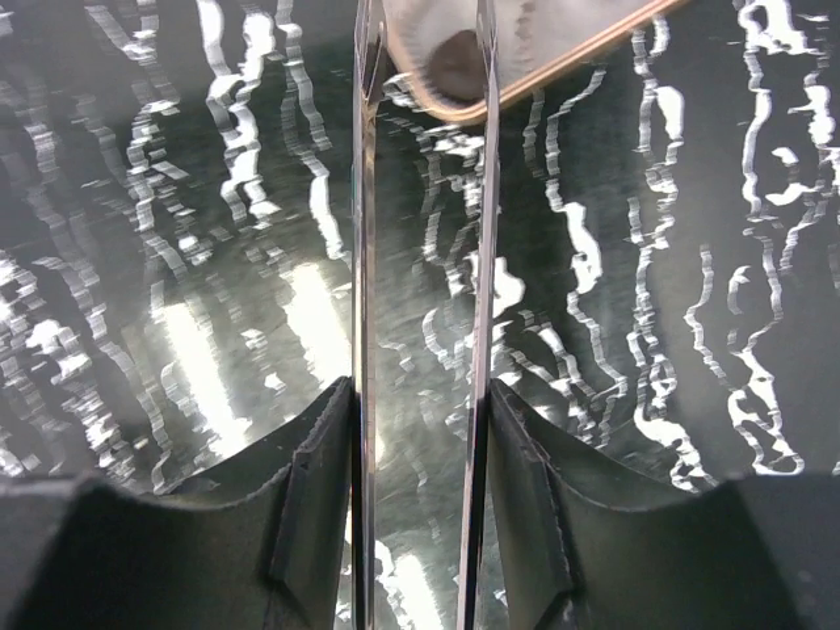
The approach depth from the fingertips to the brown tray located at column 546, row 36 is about 19 centimeters.
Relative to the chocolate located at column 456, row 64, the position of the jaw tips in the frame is lower.
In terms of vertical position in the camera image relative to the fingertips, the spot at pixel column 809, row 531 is further down.
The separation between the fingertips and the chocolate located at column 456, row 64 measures 19 centimeters.
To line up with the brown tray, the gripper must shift right.
